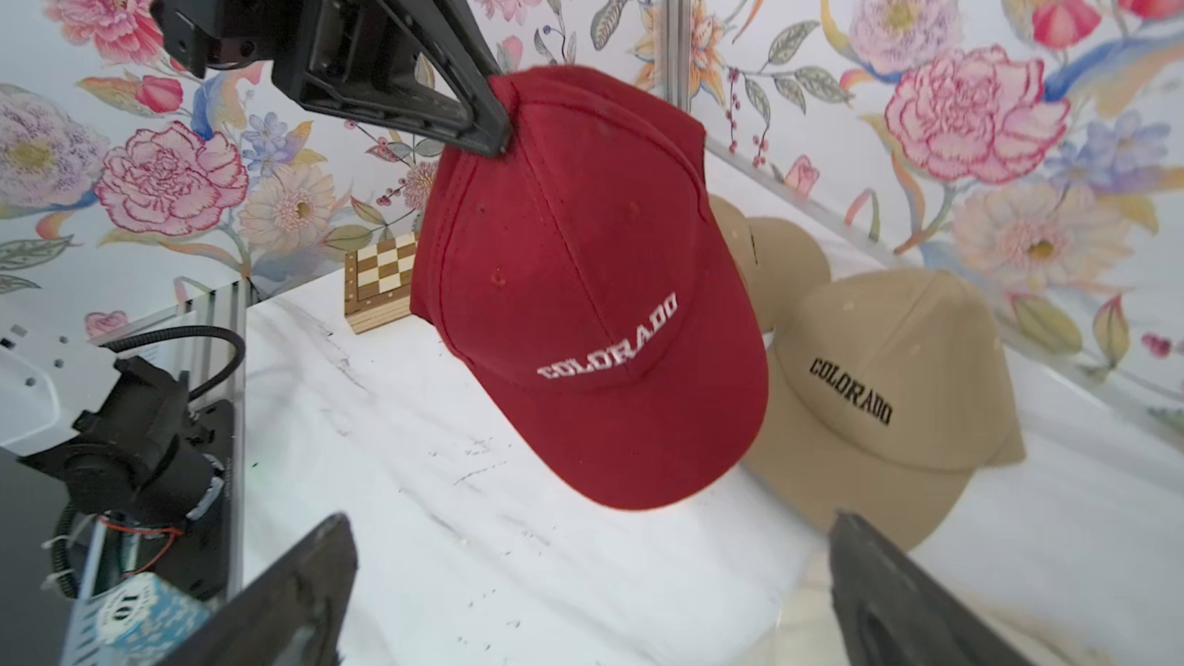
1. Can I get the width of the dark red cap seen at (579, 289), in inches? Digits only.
5.5
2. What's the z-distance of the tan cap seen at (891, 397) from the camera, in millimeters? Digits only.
384
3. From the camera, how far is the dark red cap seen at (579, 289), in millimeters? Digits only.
189
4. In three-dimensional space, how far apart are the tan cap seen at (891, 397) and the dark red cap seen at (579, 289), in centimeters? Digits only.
32.5
